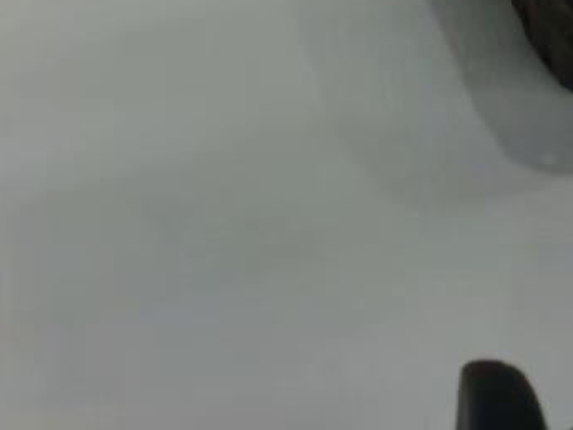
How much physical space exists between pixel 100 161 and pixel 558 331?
22.2cm

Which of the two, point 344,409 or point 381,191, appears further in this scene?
point 381,191

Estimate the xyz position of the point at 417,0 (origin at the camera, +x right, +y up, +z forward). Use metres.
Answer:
(0.066, 0.108, 0.509)

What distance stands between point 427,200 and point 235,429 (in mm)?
136

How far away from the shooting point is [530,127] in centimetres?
48.1

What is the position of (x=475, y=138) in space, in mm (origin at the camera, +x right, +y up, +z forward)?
(90, 36, 480)

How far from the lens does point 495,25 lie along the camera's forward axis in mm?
503

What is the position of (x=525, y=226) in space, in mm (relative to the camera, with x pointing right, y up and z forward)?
(109, -5, 462)

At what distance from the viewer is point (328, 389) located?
43.5 centimetres

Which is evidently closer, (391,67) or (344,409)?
(344,409)

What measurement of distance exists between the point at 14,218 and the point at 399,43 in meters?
0.202

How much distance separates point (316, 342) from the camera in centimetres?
44.3

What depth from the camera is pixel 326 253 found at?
18.06 inches

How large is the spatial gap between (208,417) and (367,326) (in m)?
0.079

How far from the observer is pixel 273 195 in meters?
0.470

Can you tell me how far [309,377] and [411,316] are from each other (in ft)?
0.172

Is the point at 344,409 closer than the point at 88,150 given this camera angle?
Yes

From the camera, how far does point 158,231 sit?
0.464 meters

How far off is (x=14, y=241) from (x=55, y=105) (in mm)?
71

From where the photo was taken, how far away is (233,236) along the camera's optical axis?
463 millimetres

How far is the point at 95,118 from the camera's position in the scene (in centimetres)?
48.7
